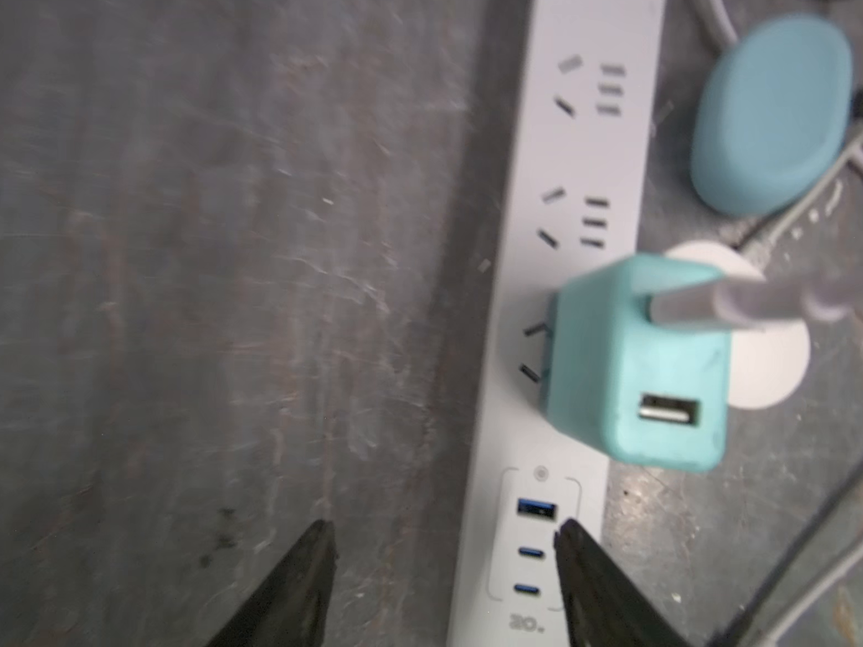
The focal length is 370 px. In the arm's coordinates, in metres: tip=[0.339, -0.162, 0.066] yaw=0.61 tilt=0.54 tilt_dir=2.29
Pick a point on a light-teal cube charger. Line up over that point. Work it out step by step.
Light-teal cube charger: at (633, 378)
Where the gripper would land: (453, 461)
Error right in the image ≈ 0.039 m
Error up in the image ≈ 0.038 m
Image right, in the arm's axes = (cos(yaw), sin(yaw)) = (cos(0.61), sin(0.61)) = (0.820, 0.573)
Image up, in the arm's axes = (-sin(yaw), cos(yaw)) = (-0.573, 0.820)
Move = error right × image right + error up × image up = 0.039 × (0.820, 0.573) + 0.038 × (-0.573, 0.820) = (0.010, 0.054) m
New position = tip + move = (0.339, -0.162) + (0.010, 0.054) = (0.349, -0.108) m
Distance to move = √(0.010² + 0.054²) = 0.055 m
Already lined up (within 0.02 m)? 0.055 ≥ 0.02, so no
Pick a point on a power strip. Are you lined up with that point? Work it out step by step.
Power strip: at (574, 198)
Where the gripper would land: (453, 461)
Error right in the image ≈ 0.042 m
Error up in the image ≈ 0.089 m
Image right, in the arm's axes = (cos(yaw), sin(yaw)) = (cos(0.61), sin(0.61)) = (0.820, 0.573)
Image up, in the arm's axes = (-sin(yaw), cos(yaw)) = (-0.573, 0.820)
Move = error right × image right + error up × image up = 0.042 × (0.820, 0.573) + 0.089 × (-0.573, 0.820) = (-0.017, 0.097) m
New position = tip + move = (0.339, -0.162) + (-0.017, 0.097) = (0.322, -0.065) m
Distance to move = √((-0.017)² + 0.097²) = 0.098 m
Lined up (within 0.02 m)? 0.098 ≥ 0.02, so no
